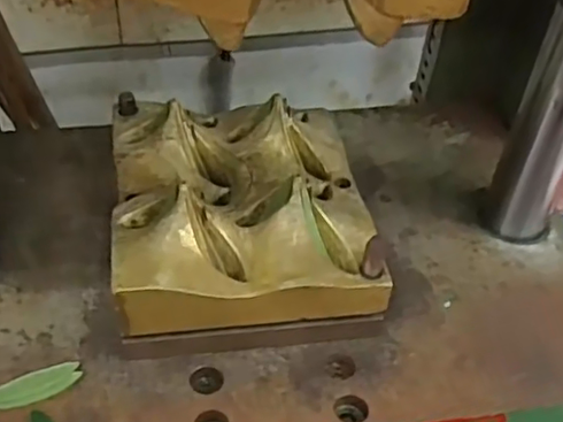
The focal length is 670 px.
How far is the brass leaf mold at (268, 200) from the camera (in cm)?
46.1
